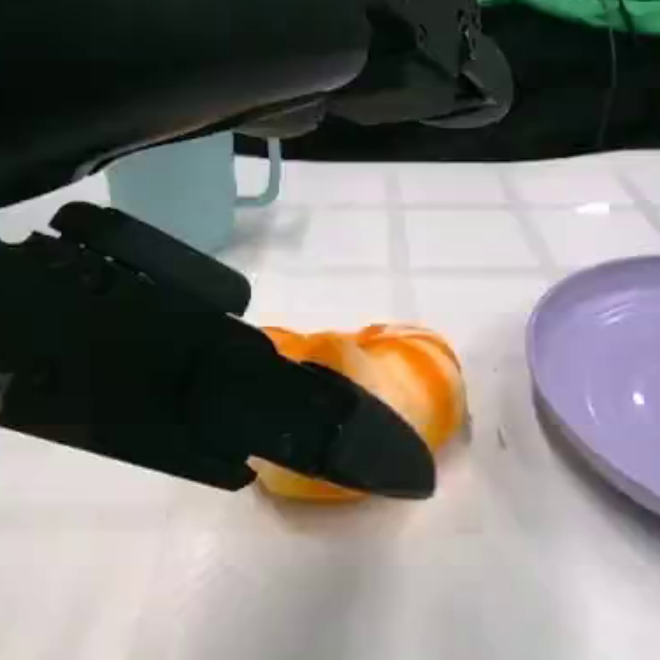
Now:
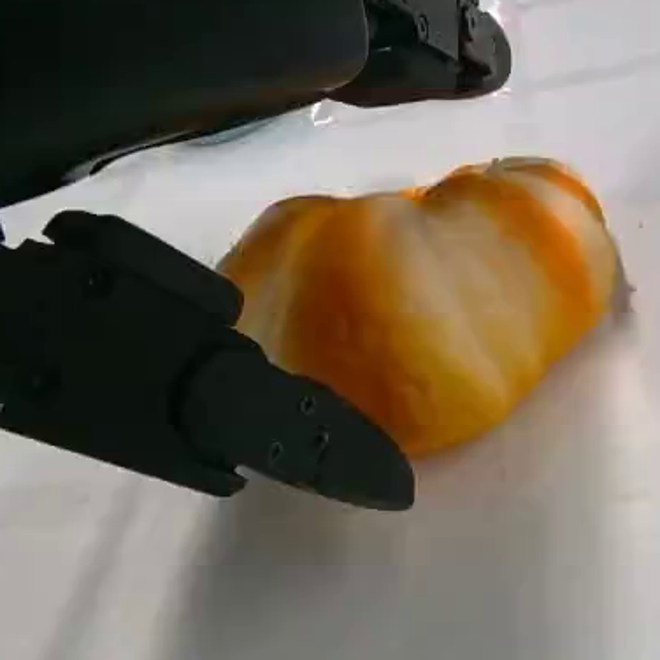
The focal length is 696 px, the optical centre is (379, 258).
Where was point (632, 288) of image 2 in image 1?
[471, 417]
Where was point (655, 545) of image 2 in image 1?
[478, 557]
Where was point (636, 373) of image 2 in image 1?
[472, 467]
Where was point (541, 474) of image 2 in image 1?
[417, 518]
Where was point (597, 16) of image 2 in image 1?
[457, 228]
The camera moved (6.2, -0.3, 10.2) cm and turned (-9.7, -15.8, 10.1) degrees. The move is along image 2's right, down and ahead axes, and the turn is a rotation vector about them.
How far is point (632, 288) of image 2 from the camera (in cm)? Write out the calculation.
Match in image 1: (471, 417)
Lens distortion: small
With the camera's turn undone = (471, 417) rotated by (9.7, 15.8, -10.1) degrees = (692, 267)
Disparity in x = 692 - 632 = 60 px
Pixels from centre = 692 - 379 = 313 px
Depth = (focal length * move right - pixels from centre * move ahead) / disparity = (696 * 6.2 - 313 * 10.2) / 60 = (4315.2 - 3192.6) / 60 = 1122.6 / 60 = 18.7 cm
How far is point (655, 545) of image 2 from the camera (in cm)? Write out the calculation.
Match in image 1: (478, 557)
Lens distortion: small
With the camera's turn undone = (478, 557) rotated by (9.7, 15.8, -10.1) degrees = (719, 406)
Disparity in y = 406 - 545 = -139 px
Pixels from centre = 406 - 258 = 148 px
Depth = (focal length * move down - pixels from centre * move ahead) / disparity = (696 * (-0.3) - 148 * 10.2) / (-139) = (-208.8 - 1509.6) / (-139) = -1718.4 / (-139) = 12.4 cm
